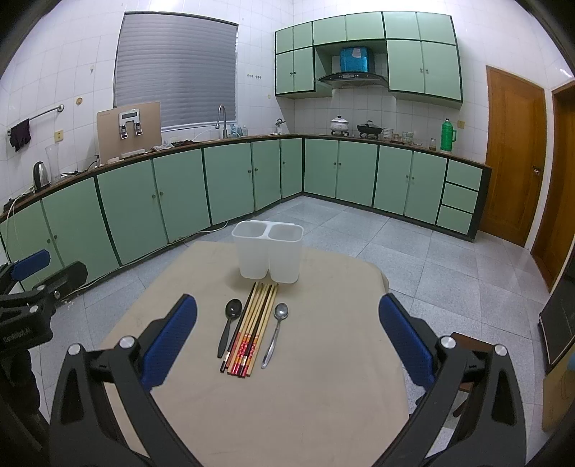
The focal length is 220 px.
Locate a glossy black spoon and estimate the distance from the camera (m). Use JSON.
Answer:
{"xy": [230, 325], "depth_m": 0.392}

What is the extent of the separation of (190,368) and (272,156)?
7.062 ft

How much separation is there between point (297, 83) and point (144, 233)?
7.964 ft

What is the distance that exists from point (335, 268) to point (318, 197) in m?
2.25

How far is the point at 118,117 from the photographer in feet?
3.55

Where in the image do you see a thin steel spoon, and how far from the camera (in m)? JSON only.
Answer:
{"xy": [274, 334], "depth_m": 0.373}

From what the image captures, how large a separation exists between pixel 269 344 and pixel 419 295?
3.747 ft

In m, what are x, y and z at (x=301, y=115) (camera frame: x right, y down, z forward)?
(0.195, -1.781, 2.920)

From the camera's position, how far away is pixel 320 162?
2.49m

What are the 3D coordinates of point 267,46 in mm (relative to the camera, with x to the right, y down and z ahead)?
(-277, -2547, 2149)

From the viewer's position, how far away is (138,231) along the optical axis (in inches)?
52.67

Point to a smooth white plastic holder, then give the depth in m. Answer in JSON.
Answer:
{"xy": [267, 251], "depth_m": 0.473}

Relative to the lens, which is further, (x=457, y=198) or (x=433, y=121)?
(x=433, y=121)

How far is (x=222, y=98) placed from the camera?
80.37 inches

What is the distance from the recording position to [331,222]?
6.728ft

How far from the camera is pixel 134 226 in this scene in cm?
130.1

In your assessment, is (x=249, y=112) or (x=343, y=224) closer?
(x=343, y=224)

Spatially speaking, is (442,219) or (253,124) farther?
(253,124)

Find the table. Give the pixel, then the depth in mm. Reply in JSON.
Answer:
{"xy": [306, 412], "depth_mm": 239}

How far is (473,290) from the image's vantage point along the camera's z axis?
3.582 ft

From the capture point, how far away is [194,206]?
5.477 feet
